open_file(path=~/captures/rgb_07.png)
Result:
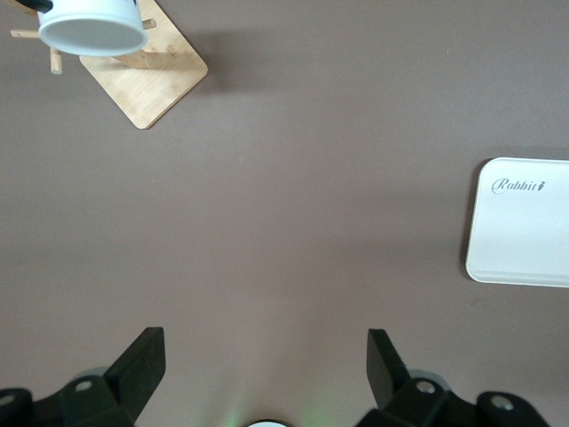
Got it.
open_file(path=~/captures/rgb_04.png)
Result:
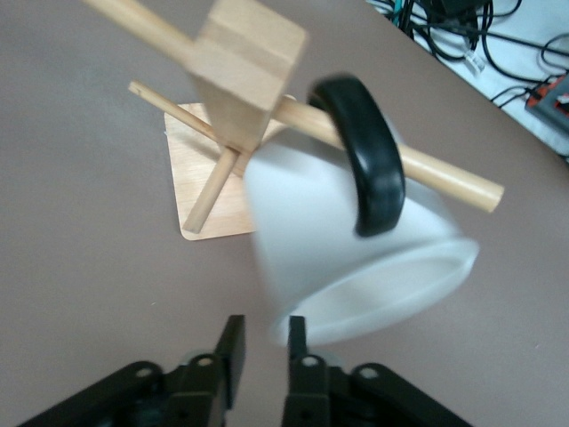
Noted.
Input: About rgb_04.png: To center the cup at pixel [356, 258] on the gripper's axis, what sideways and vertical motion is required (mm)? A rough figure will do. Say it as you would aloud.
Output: thirty-nine millimetres right; forty-seven millimetres up
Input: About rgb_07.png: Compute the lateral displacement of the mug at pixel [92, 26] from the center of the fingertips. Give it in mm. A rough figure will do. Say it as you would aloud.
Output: one hundred seventy-two millimetres left
